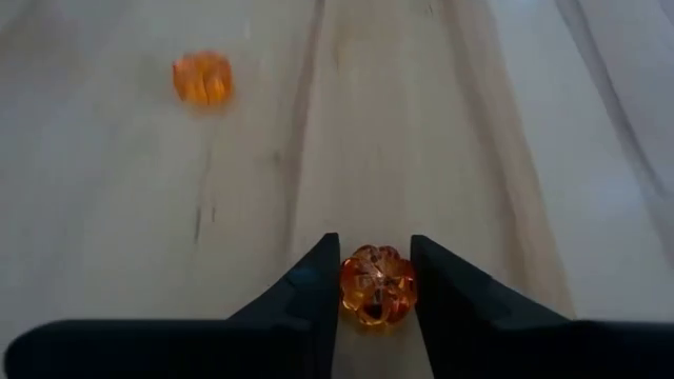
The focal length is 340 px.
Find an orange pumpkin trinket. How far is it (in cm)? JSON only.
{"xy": [377, 286], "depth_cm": 9.6}
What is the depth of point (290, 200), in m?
0.110
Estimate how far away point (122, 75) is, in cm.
12.9
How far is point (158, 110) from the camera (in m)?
0.123
